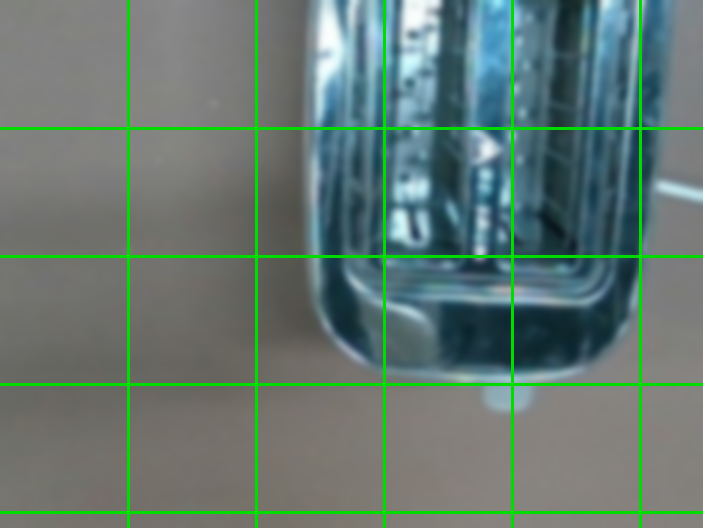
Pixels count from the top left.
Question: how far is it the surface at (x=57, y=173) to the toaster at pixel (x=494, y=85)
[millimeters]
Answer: It comes to 311 mm.

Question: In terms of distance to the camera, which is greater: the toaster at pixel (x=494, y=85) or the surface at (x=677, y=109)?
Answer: Farther: the surface at (x=677, y=109)

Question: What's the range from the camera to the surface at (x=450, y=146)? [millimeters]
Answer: Estimated at 439 mm.

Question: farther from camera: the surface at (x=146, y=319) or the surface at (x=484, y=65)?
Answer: The surface at (x=146, y=319), it's more distant.

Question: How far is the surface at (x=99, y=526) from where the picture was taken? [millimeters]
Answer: It's roughly 650 mm from the lens.

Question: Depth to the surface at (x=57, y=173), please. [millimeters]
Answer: Roughly 600 mm from the viewpoint.

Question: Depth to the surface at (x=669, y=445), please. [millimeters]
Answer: About 626 mm.

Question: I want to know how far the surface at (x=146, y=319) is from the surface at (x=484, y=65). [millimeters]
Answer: It comes to 308 mm.

